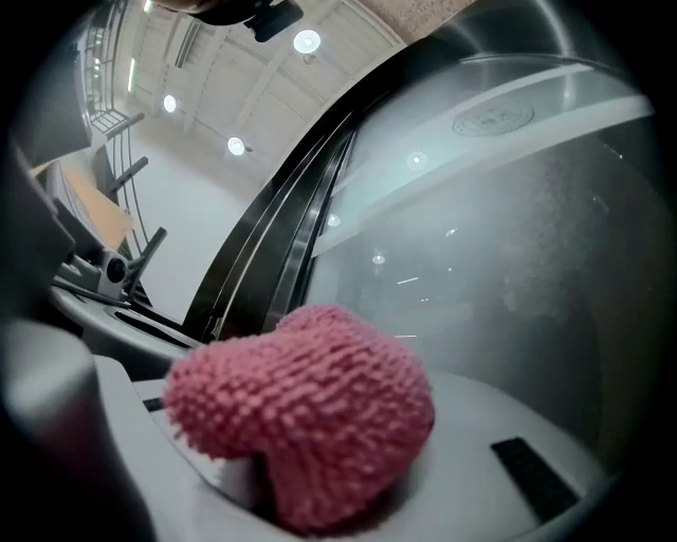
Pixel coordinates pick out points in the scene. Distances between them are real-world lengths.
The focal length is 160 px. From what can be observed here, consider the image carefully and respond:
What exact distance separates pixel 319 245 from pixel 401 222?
0.15 metres

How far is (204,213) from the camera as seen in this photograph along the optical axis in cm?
329.4

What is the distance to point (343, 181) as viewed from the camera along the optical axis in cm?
37.0

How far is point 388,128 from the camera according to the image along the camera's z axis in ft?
1.17

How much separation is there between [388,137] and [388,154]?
11.9 cm

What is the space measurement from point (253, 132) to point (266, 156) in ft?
2.52

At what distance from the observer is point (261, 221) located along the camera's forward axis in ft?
1.47

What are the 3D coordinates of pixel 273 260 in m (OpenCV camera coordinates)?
(-0.082, -0.013, 0.195)

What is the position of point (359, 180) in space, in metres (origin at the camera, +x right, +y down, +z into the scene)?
(0.044, -0.188, 0.304)

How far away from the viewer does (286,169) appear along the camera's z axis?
136.4cm

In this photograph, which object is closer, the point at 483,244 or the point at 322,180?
the point at 483,244

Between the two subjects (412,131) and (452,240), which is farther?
(412,131)

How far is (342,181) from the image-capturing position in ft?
1.24

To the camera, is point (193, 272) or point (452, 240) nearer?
point (452, 240)

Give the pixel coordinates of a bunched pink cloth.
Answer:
(308, 408)

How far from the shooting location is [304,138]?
109.3 centimetres

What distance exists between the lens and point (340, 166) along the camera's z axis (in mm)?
461

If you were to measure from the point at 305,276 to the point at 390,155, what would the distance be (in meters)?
0.28
